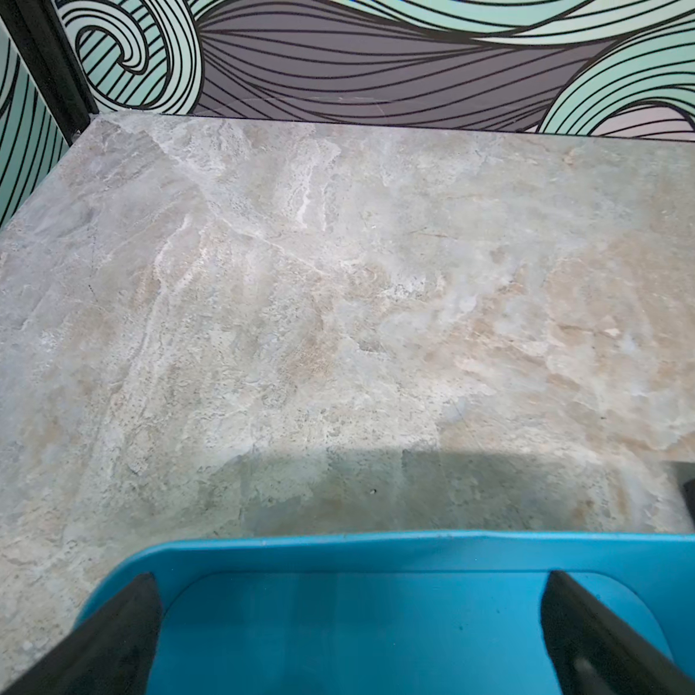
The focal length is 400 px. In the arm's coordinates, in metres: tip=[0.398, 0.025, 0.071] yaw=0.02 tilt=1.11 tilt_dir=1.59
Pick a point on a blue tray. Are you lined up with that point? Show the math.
Blue tray: pixel (399, 616)
Spot straight below the gripper: (347, 622)
Gap right in the image ≈ 0.019 m
Gap up in the image ≈ 0.002 m
Image right, in the arm's axes = (cos(yaw), sin(yaw)) = (cos(0.02), sin(0.02)) = (1.000, 0.020)
Image up, in the arm's axes = (-sin(yaw), cos(yaw)) = (-0.020, 1.000)
Move = gap right × image right + gap up × image up = 0.019 × (1.000, 0.020) + 0.002 × (-0.020, 1.000) = (0.019, 0.002) m
New position = tip + move = (0.398, 0.025) + (0.019, 0.002) = (0.417, 0.027) m
Length of the move = √(0.019² + 0.002²) = 0.019 m
Lined up (within 0.02 m)? 0.019 < 0.02, so yes
